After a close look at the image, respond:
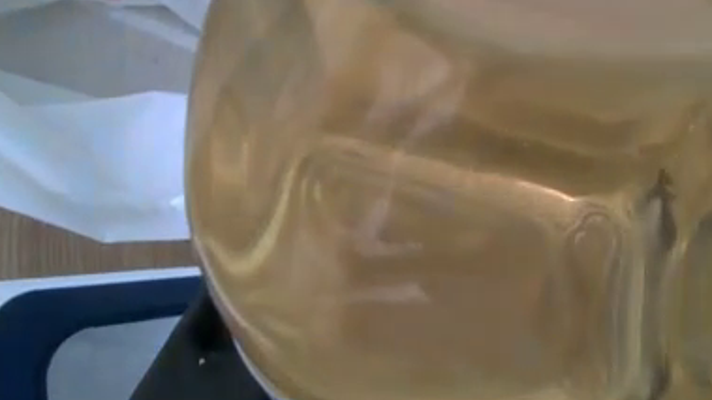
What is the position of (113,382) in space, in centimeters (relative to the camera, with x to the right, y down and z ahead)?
(-6.1, 4.6, 16.2)

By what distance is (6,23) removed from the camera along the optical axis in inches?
9.09

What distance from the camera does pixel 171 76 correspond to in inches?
11.18

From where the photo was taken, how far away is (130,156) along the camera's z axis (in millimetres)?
199

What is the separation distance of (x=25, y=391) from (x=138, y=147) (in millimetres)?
83

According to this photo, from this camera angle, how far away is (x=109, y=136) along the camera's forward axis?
0.20 metres

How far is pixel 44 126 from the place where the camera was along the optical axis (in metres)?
0.18

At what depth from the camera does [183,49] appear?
297 mm

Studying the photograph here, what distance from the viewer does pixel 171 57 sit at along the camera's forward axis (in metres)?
0.29

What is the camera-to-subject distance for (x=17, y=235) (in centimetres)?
21.6

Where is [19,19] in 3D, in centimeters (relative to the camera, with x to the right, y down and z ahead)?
(-12.2, -6.6, 23.5)

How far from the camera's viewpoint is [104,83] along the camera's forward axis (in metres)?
0.25

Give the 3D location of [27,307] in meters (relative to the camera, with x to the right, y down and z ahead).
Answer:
(-0.077, 0.025, 0.152)
